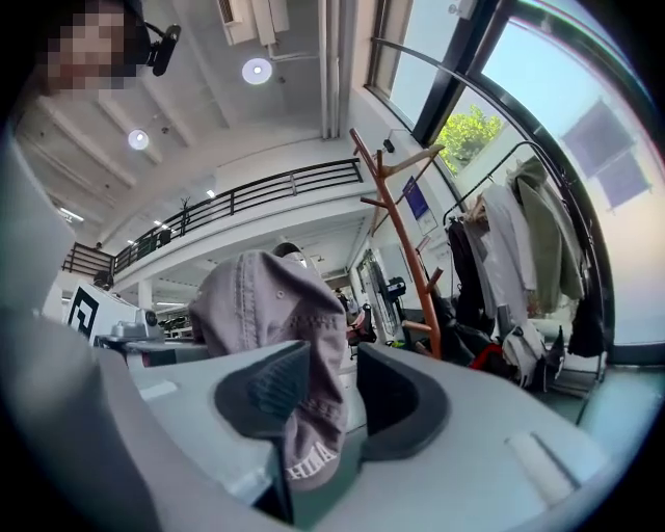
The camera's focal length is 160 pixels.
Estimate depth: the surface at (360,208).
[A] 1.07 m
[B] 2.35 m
B
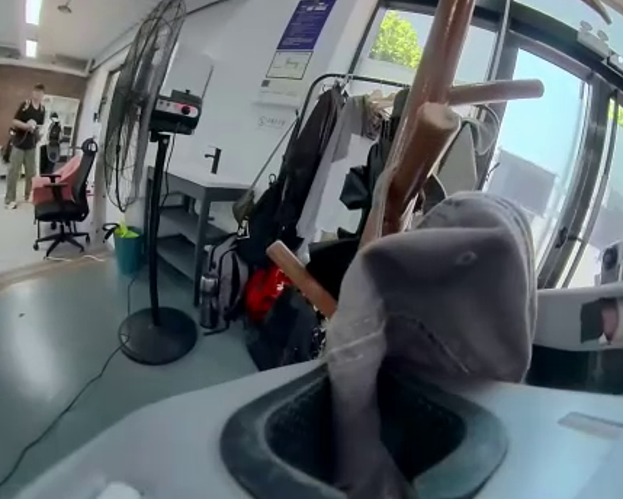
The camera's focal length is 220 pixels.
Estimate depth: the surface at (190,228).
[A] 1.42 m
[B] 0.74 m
A
